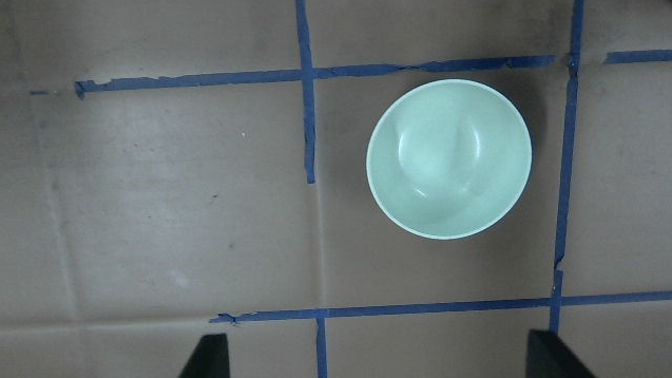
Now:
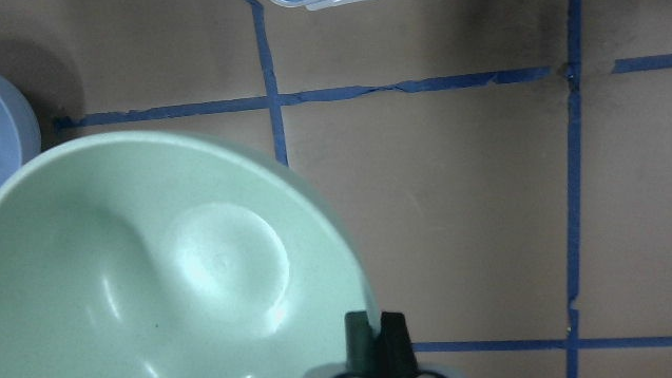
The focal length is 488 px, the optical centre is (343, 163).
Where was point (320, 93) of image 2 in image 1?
[352, 68]
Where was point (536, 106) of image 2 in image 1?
[541, 89]
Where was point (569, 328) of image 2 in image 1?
[554, 287]
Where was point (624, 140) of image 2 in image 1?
[609, 122]
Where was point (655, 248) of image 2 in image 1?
[628, 216]
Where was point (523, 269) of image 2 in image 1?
[520, 235]
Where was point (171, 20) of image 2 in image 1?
out of view
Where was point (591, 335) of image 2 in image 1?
[572, 293]
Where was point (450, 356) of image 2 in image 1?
[452, 315]
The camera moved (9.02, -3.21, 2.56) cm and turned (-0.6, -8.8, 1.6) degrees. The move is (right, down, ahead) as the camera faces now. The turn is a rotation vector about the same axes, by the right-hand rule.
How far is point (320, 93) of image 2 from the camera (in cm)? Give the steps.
Same point in image 1: (352, 68)
Lens distortion: small
With the camera's turn undone = (352, 68) rotated by (0.6, 8.8, -1.6) degrees = (425, 60)
Disparity in x = 425 - 320 = 105 px
Pixels from centre = 425 - 343 = 82 px
Depth = (focal length · move right - pixels from centre · move ahead) / disparity = (488 · 9.02 - 82 · 2.56) / 105 = (4401.76 - 209.92) / 105 = 4191.84 / 105 = 39.9 cm
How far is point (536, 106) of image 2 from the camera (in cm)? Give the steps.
Same point in image 1: (541, 89)
Lens distortion: small
With the camera's turn undone = (541, 89) rotated by (0.6, 8.8, -1.6) degrees = (633, 71)
Disparity in x = 633 - 536 = 97 px
Pixels from centre = 633 - 343 = 290 px
Depth = (focal length · move right - pixels from centre · move ahead) / disparity = (488 · 9.02 - 290 · 2.56) / 97 = (4401.76 - 742.4) / 97 = 3659.36 / 97 = 37.7 cm
